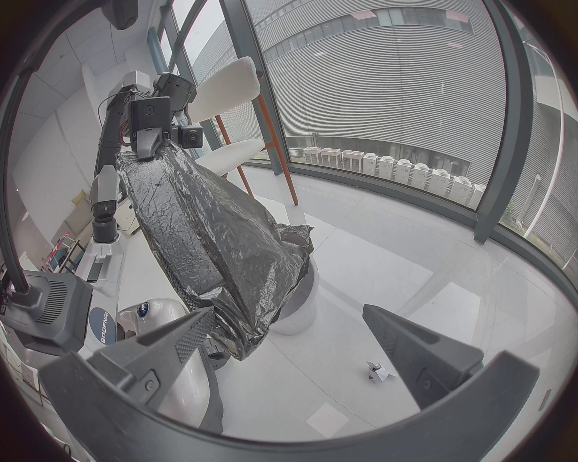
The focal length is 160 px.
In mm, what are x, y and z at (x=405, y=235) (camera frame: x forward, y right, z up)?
(580, 515, -20)

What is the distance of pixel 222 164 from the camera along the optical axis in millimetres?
431

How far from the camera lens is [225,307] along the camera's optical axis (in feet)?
0.278

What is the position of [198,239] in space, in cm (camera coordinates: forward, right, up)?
(9.2, -5.7, -0.5)

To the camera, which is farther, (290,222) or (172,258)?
(290,222)

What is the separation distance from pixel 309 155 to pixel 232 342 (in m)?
1.267

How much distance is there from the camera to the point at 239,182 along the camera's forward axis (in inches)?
54.88

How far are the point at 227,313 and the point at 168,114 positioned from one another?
208mm

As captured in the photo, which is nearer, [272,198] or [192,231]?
[192,231]

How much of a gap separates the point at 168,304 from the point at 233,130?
1.764 metres

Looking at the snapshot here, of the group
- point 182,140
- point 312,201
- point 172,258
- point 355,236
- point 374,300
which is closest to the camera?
point 172,258

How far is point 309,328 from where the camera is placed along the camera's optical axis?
1.444 ft

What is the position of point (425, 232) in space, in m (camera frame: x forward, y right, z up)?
(0.556, 0.620, -0.007)

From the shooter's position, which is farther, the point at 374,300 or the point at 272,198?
the point at 272,198

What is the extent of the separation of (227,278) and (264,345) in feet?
1.592

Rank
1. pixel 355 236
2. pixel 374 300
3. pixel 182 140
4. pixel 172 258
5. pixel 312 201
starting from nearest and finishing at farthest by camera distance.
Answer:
pixel 172 258 < pixel 182 140 < pixel 374 300 < pixel 355 236 < pixel 312 201

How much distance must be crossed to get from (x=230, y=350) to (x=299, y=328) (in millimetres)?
413

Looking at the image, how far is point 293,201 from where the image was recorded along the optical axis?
0.959 m

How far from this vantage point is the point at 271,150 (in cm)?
119.5

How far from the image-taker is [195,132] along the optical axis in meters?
0.165

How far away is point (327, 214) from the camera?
79.4cm

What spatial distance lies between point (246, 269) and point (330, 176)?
1.059 meters

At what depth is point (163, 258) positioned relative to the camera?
7.7 cm
